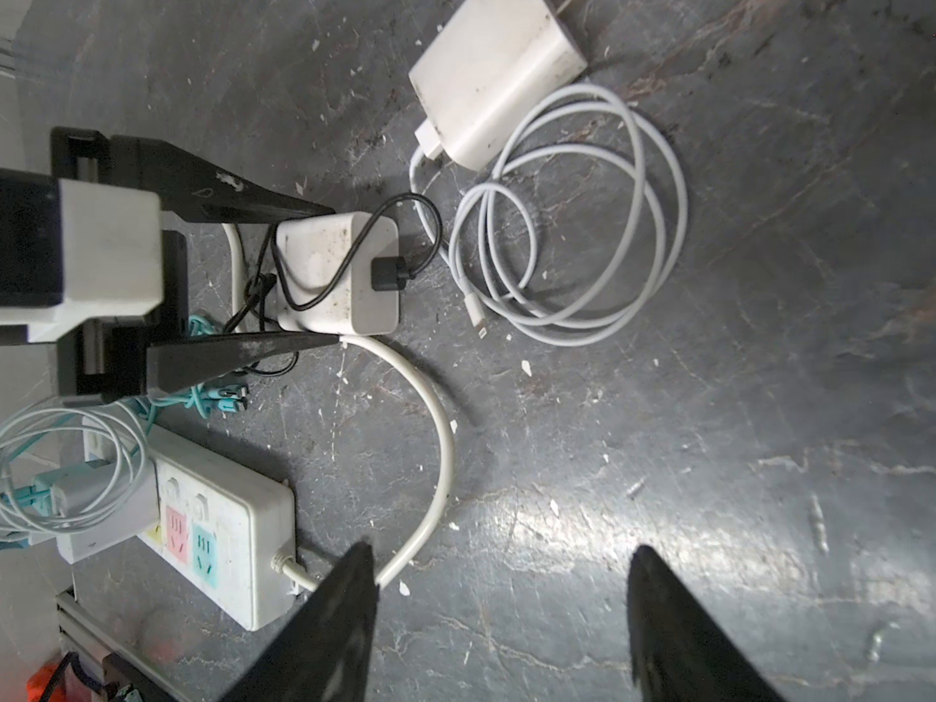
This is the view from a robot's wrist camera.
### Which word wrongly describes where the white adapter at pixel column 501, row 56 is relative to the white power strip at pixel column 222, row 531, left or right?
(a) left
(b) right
a

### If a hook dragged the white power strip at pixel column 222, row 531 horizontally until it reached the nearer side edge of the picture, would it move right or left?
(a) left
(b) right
a

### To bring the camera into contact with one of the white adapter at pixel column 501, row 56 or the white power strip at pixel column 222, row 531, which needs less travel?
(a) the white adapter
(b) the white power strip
a

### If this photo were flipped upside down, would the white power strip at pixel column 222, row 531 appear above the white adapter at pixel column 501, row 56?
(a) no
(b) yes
b

